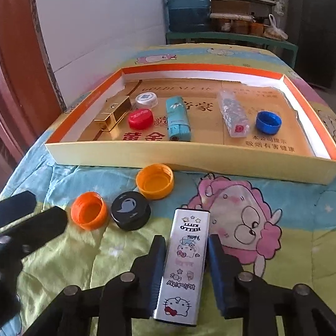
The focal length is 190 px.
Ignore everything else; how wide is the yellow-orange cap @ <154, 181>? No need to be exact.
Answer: around 3 centimetres
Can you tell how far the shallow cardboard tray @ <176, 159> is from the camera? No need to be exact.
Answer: around 16 centimetres
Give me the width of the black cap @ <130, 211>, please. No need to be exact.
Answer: around 3 centimetres
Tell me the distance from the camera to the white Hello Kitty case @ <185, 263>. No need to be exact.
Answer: around 11 centimetres
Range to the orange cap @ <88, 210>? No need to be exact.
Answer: around 14 centimetres
